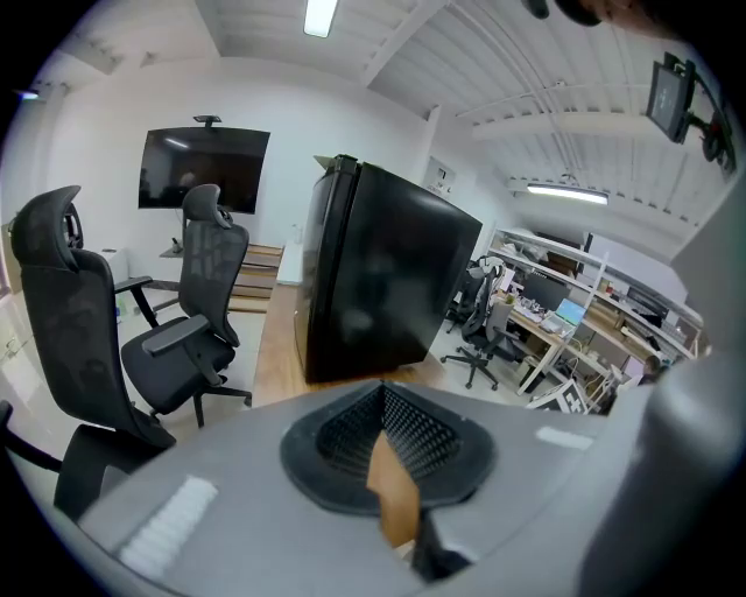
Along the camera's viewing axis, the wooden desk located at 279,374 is thirty-nine centimetres out.
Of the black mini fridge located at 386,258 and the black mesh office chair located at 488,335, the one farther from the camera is the black mesh office chair.
